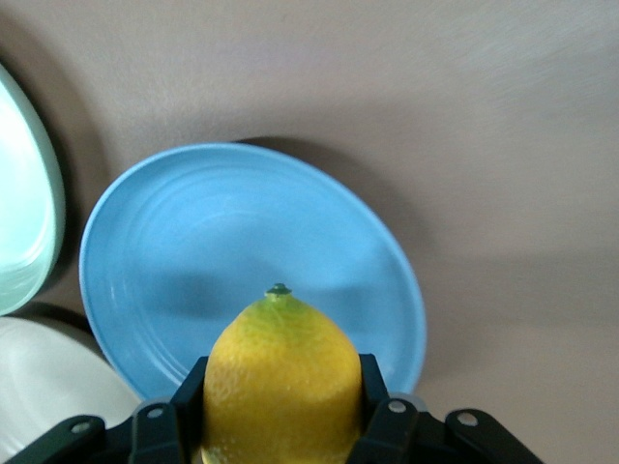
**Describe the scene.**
A black gripper holds a yellow lemon with a greenish tip in front of a round blue plate. Part of a pale mint-green dish and part of a white dish are visible at the left. They all rest on a plain beige-grey surface.

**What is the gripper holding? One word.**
Lemon

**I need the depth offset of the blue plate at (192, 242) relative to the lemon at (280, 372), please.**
9 cm

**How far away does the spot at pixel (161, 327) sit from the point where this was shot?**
24 cm

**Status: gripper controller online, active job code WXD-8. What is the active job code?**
WXD-8

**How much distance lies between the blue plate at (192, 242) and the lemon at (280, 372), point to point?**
12 cm

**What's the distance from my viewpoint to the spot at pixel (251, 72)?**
19 cm

